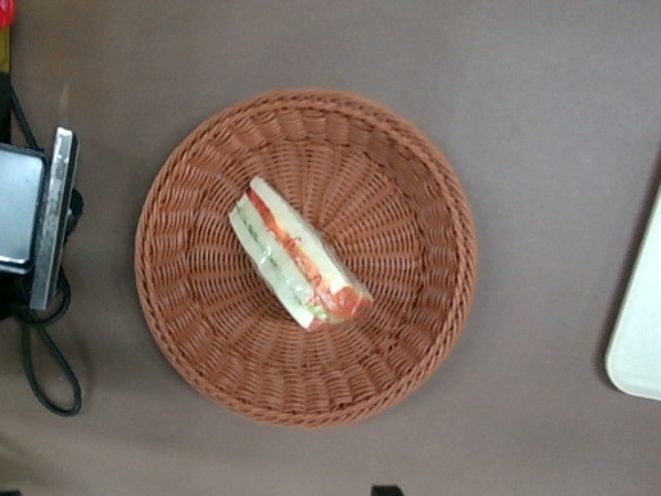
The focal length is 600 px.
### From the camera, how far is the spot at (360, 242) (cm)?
about 54.5 cm

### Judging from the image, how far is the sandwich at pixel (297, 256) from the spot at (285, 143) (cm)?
about 12.6 cm

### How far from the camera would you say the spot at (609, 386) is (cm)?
about 58.4 cm

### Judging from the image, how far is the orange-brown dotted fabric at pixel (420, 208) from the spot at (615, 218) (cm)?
not in the image

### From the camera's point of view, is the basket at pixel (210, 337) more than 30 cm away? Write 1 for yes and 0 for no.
1

